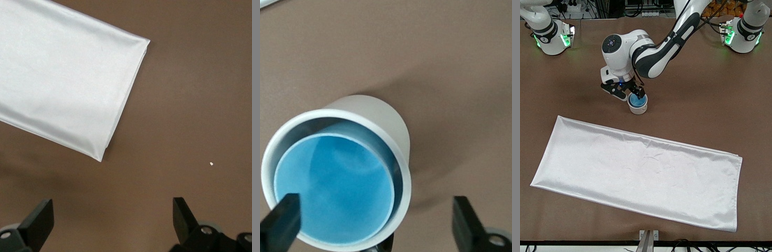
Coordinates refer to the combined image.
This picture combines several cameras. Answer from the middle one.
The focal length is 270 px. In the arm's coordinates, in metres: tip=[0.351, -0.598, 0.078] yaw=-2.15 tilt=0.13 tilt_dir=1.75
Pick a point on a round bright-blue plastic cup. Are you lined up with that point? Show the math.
Round bright-blue plastic cup: at (336, 191)
Spot straight below the gripper: (379, 201)
Error right in the image ≈ -0.035 m
Error up in the image ≈ -0.006 m (measured parallel to the ground, though from here the point appears above the landing spot)
Image right, in the arm's axes = (cos(yaw), sin(yaw)) = (cos(-2.15), sin(-2.15)) = (-0.547, -0.837)
Image up, in the arm's axes = (-sin(yaw), cos(yaw)) = (0.837, -0.547)
Move = error right · image right + error up · image up = -0.035 · (-0.547, -0.837) + (-0.006) · (0.837, -0.547) = (0.014, 0.033) m
New position = tip + move = (0.351, -0.598) + (0.014, 0.033) = (0.365, -0.565) m
Distance to move = √(0.014² + 0.033²) = 0.036 m
Lined up (within 0.02 m)? 0.036 ≥ 0.02, so no
